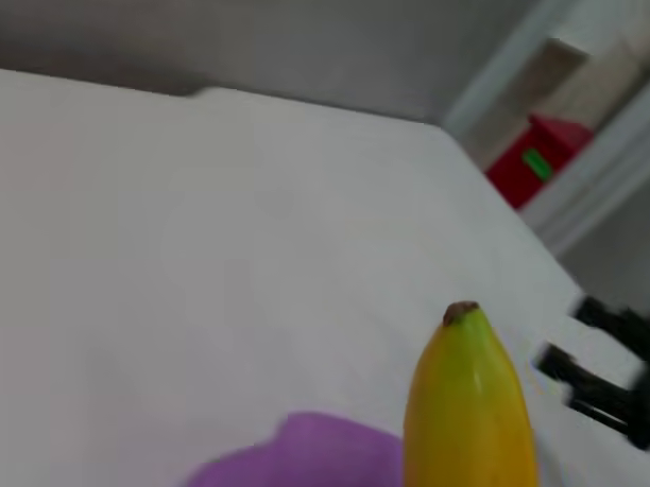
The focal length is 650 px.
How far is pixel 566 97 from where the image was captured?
59.76 inches

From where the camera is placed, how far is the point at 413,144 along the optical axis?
29.00 inches

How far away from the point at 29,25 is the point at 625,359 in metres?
0.63

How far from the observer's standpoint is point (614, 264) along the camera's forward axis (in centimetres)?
130.4

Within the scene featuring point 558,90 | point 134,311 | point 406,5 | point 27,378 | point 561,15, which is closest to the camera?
point 27,378

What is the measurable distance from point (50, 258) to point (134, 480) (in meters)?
0.13

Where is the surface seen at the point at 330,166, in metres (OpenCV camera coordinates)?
(0.005, -0.071, 0.590)

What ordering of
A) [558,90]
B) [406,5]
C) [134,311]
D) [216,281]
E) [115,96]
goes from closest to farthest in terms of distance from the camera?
[134,311], [216,281], [115,96], [406,5], [558,90]

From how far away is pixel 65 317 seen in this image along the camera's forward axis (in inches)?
12.75

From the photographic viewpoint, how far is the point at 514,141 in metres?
1.55

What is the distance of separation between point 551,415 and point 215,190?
1.065ft

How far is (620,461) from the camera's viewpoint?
0.55 metres

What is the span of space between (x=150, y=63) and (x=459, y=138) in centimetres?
51.8

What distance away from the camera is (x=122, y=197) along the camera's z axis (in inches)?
15.92

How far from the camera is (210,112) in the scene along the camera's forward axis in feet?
1.73

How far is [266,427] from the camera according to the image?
1.156 ft

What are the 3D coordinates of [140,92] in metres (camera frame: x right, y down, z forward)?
(-0.139, -0.114, 0.489)

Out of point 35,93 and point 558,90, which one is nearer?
point 35,93

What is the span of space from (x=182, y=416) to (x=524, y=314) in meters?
0.39

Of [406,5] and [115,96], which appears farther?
[406,5]

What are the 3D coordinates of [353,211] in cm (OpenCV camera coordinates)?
(2.4, -2.8, 56.0)

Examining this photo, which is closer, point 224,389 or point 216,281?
point 224,389

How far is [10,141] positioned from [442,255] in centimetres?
37.6
